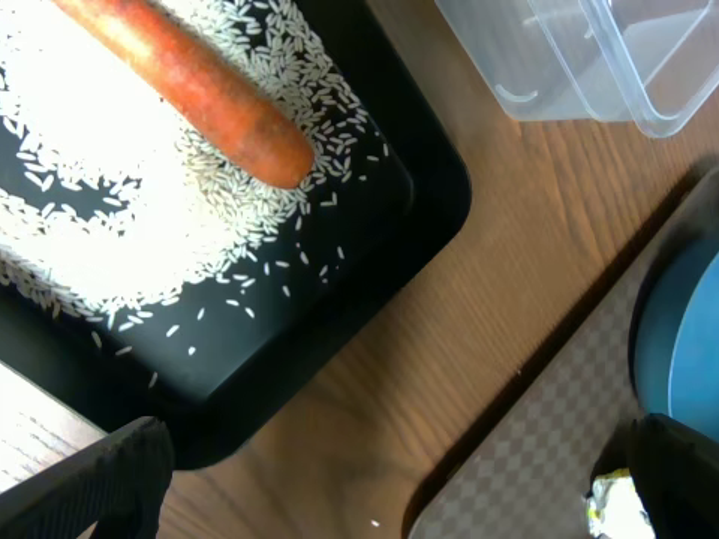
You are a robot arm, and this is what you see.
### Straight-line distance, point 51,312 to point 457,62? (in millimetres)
229 millimetres or so.

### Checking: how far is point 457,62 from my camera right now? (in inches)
The depth is 10 inches.

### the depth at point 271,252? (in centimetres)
Approximately 24 centimetres.

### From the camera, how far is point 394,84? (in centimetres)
Roughly 22 centimetres.

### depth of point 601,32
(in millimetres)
181 millimetres or so.

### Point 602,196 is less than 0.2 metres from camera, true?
No.

